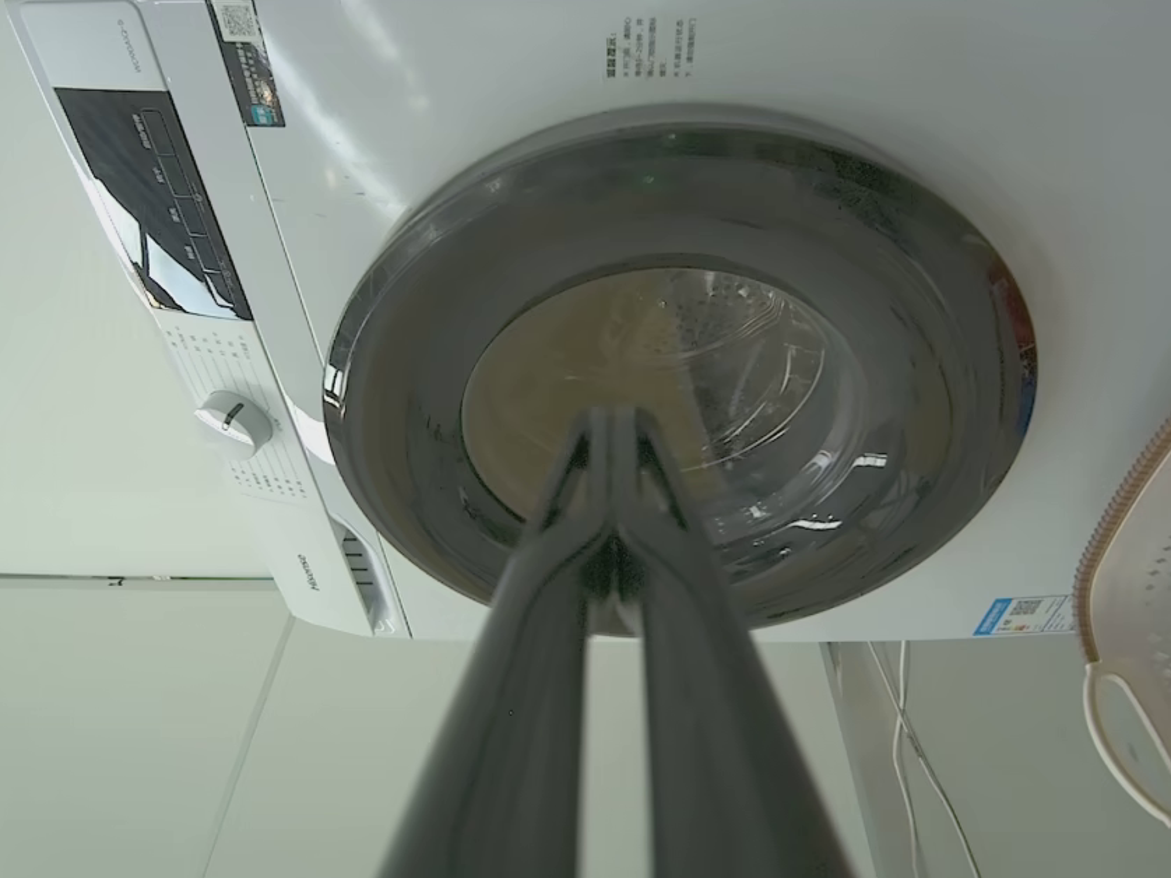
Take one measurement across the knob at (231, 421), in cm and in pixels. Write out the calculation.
Physical span ≈ 5.1 cm
Opposite edges: (208, 398), (257, 447)
Span in pixels = √((257 − 208)² + (447 − 398)²) = 69 px
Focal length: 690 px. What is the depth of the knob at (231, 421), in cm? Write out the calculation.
Distance = focal length × physical span ÷ span in pixels = 690 × 5.1 ÷ 69 = 51.0 cm
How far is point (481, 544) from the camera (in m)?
0.58
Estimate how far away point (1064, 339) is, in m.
0.48
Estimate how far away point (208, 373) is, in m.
0.52
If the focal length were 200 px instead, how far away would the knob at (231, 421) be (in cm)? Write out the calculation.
Distance = focal length × physical span ÷ span in pixels = 200 × 5.1 ÷ 69 = 14.8 cm
